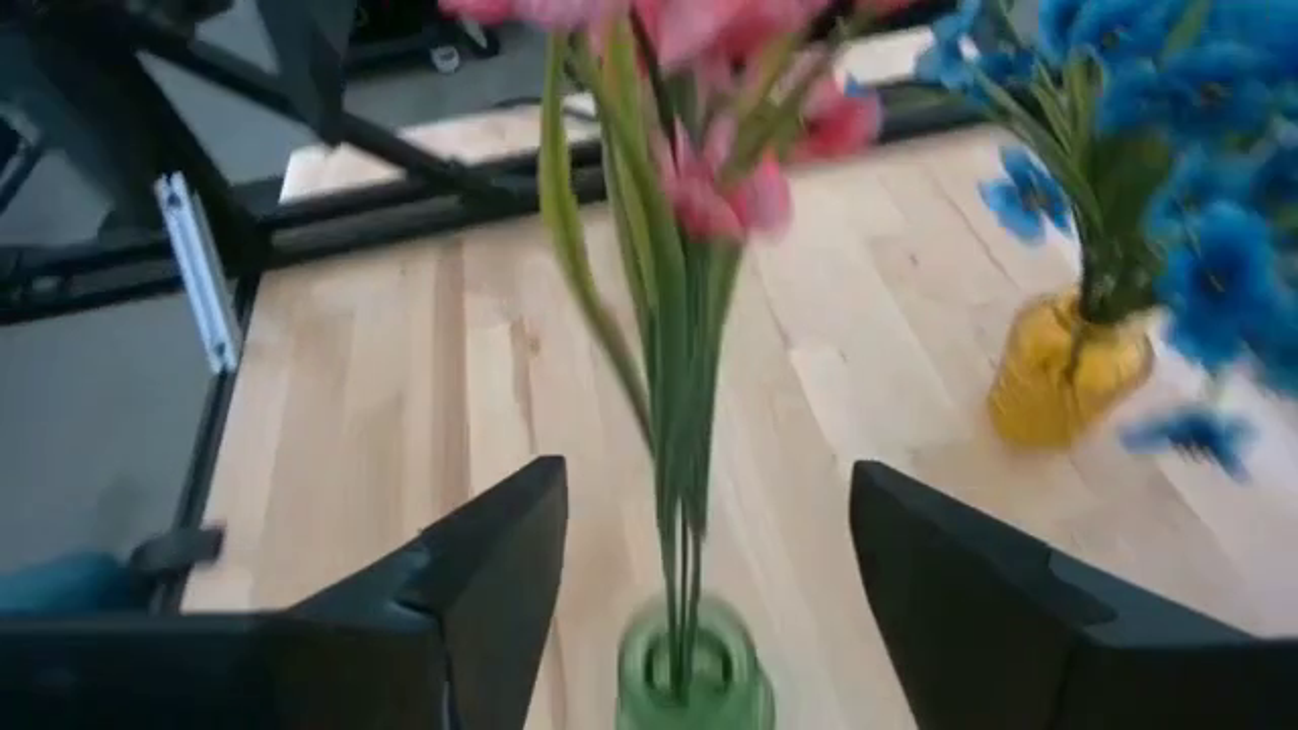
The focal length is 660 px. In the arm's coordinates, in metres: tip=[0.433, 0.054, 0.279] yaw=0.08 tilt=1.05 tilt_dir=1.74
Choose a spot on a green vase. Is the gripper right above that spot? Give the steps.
Green vase: at (690, 680)
Where the gripper would land: (752, 700)
Offset right in the image ≈ -0.022 m
Offset up in the image ≈ 0.007 m
Image right, in the arm's axes = (cos(yaw), sin(yaw)) = (cos(0.08), sin(0.08)) = (0.997, 0.080)
Image up, in the arm's axes = (-sin(yaw), cos(yaw)) = (-0.080, 0.997)
Move = offset right × image right + offset up × image up = -0.022 × (0.997, 0.080) + 0.007 × (-0.080, 0.997) = (-0.022, 0.005) m
New position = tip + move = (0.433, 0.054) + (-0.022, 0.005) = (0.411, 0.059) m
Distance to move = √((-0.022)² + 0.005²) = 0.023 m
Lined up (within 0.02 m)? 0.023 ≥ 0.02, so no
